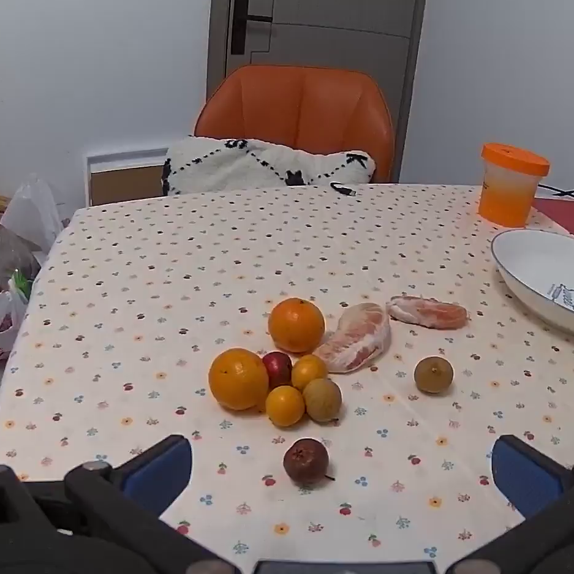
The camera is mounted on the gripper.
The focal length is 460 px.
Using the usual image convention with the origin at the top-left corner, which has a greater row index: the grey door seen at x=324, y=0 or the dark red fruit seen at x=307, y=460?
The dark red fruit.
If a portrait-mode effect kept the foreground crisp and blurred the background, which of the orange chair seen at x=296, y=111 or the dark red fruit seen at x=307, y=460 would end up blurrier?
The orange chair.
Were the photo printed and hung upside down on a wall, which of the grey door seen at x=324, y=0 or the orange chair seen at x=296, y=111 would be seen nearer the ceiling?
The orange chair.
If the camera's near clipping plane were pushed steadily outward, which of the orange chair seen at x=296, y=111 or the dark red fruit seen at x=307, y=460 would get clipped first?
The dark red fruit.
